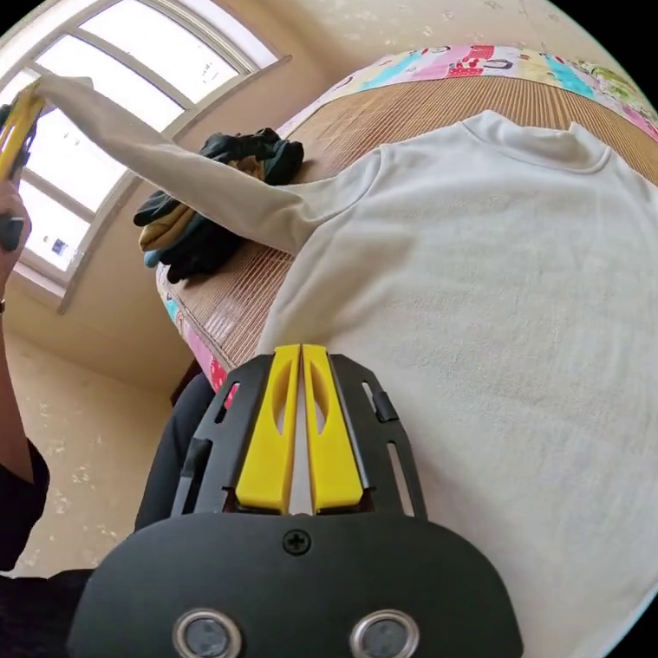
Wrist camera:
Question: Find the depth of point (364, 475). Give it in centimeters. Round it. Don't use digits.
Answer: six centimetres

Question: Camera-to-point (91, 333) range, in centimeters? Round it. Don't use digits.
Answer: eighty-nine centimetres

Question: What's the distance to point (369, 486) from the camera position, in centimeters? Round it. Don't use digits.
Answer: six centimetres

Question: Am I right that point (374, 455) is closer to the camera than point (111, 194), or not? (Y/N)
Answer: Y

